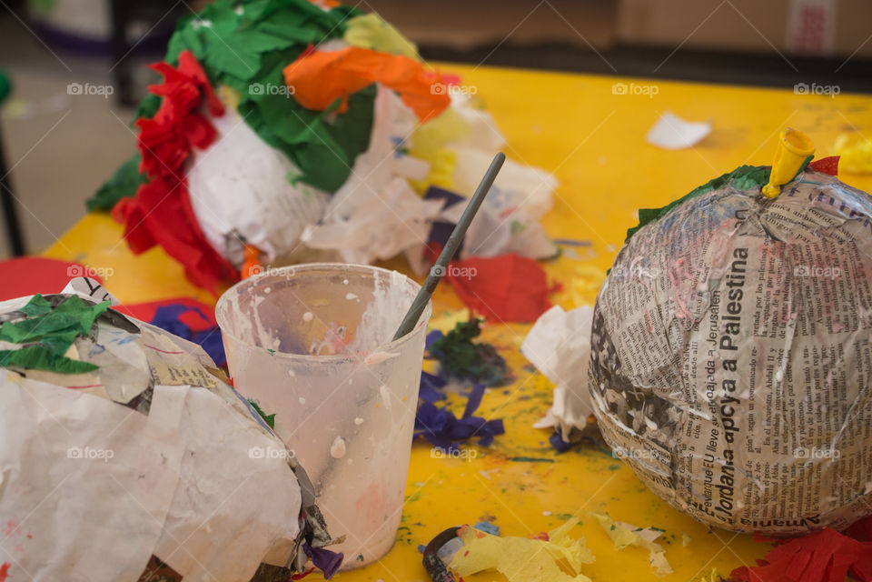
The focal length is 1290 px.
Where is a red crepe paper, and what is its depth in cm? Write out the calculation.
Position in the image: (168, 175)
Edge pixels: (184, 51), (192, 282)
Apparent size = √((192 − 184)² + (282 − 51)²) = 231 px
Actual size ≈ 13.7 cm
Distance = focal length × actual size / apparent size = 1290 × 13.7 / 231 = 76.5 cm
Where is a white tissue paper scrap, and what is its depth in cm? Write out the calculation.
Position in the image: (380, 195)
Edge pixels: (358, 262), (405, 105)
Apparent size = √((405 − 358)² + (262 − 105)²) = 164 px
Actual size ≈ 9.7 cm
Distance = focal length × actual size / apparent size = 1290 × 9.7 / 164 = 76.3 cm
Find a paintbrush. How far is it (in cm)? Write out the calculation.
Position in the image: (450, 248)
Edge pixels: (396, 339), (503, 154)
Apparent size = √((503 − 396)² + (339 − 154)²) = 214 px
Actual size ≈ 9.0 cm
Distance = focal length × actual size / apparent size = 1290 × 9.0 / 214 = 54.3 cm
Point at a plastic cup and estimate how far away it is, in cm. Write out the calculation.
Position in the image: (335, 386)
Edge pixels: (297, 265), (384, 552)
Apparent size = √((384 − 297)² + (552 − 265)²) = 300 px
Actual size ≈ 12.5 cm
Distance = focal length × actual size / apparent size = 1290 × 12.5 / 300 = 53.8 cm
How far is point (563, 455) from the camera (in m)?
0.620
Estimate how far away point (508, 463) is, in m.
0.615
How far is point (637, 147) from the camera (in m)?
0.952
